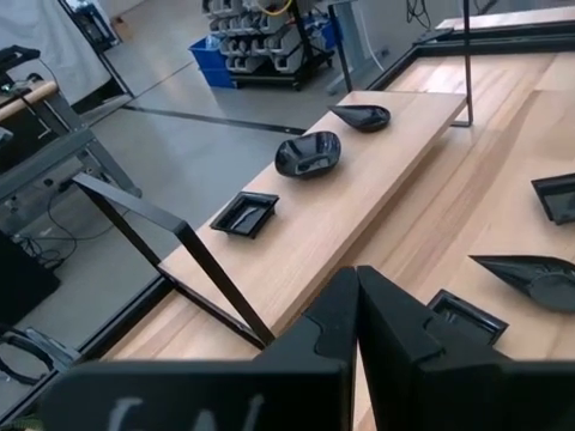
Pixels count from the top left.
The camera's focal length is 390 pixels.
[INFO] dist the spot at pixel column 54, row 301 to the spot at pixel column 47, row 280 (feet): 0.5
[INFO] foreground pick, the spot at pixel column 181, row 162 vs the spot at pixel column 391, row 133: spot at pixel column 391, row 133
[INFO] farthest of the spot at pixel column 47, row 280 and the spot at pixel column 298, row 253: spot at pixel column 47, row 280
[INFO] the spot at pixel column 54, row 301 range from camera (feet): 7.1
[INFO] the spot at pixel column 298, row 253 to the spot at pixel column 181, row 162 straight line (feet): 8.8
